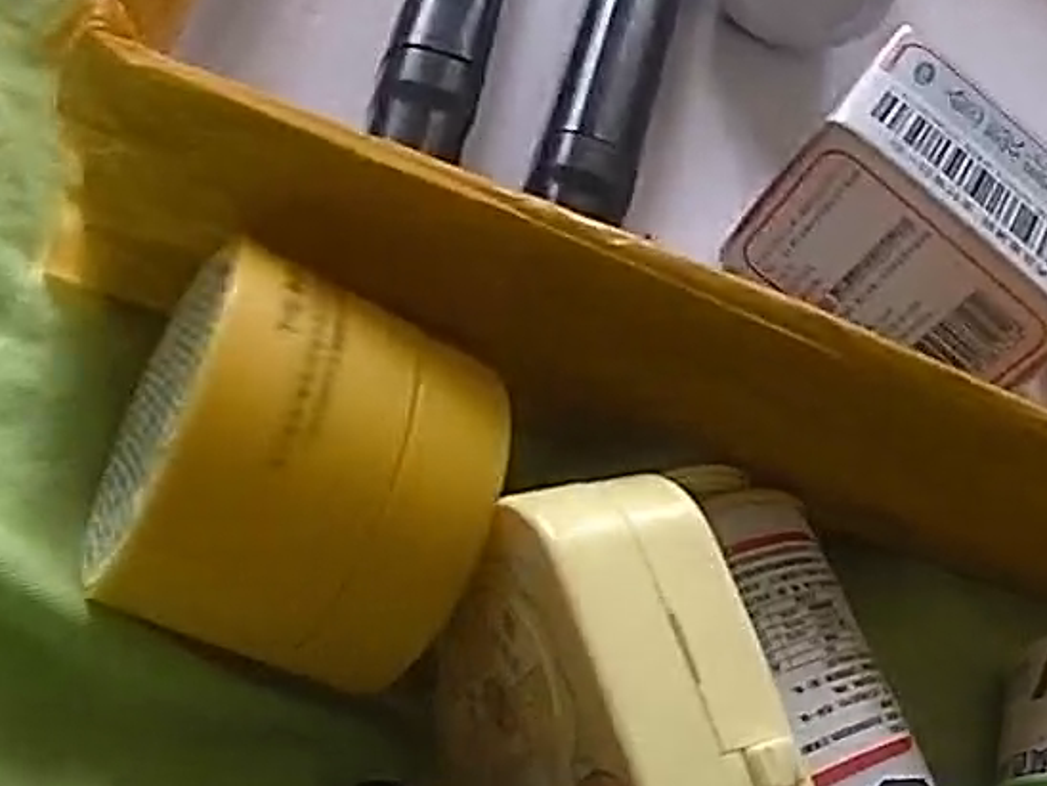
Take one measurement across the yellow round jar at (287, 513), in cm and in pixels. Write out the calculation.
True span ≈ 3.8 cm
Endpoints: (219, 652), (388, 313)
Apparent span = √((388 - 219)² + (652 - 313)²) = 379 px
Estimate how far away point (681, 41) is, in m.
0.20
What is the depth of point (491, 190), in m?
0.11
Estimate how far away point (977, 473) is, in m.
0.14
